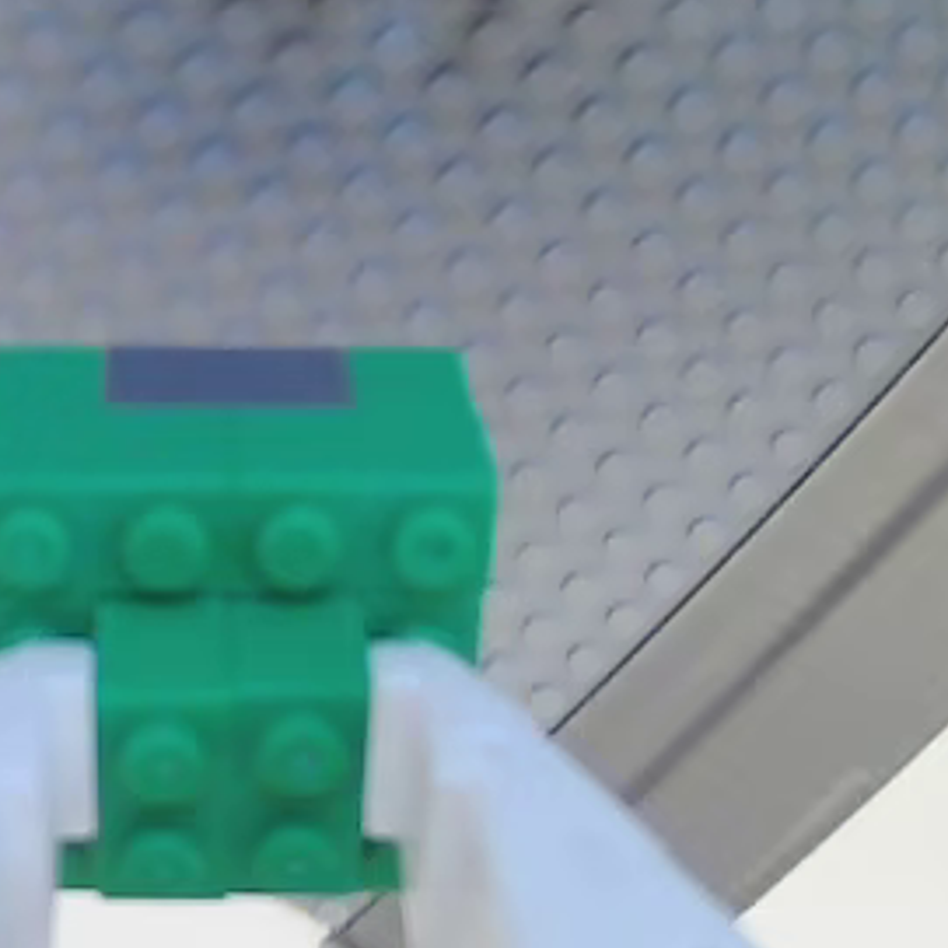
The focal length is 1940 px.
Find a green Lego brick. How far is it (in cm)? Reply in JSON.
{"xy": [236, 701], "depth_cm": 11.2}
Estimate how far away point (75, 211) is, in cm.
23.3
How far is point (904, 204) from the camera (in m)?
0.222
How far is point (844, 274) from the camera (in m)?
0.227
